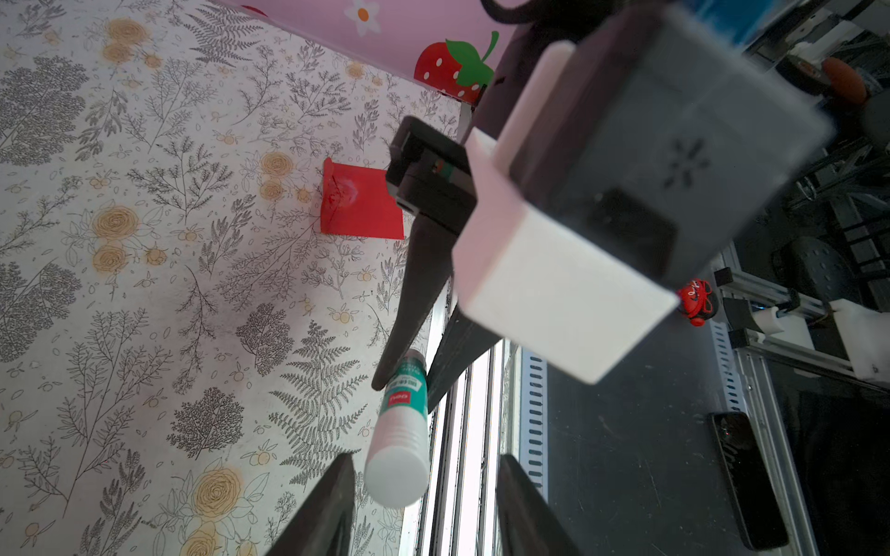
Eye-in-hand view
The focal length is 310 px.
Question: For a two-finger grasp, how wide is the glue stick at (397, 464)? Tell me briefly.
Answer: Probably around 18 millimetres.

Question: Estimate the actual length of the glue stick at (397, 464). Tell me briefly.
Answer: I'd guess 52 millimetres.

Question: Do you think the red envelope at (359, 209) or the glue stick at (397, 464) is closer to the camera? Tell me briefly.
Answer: Going with the glue stick.

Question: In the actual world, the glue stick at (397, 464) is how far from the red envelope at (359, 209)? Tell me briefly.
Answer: Estimated: 380 millimetres.

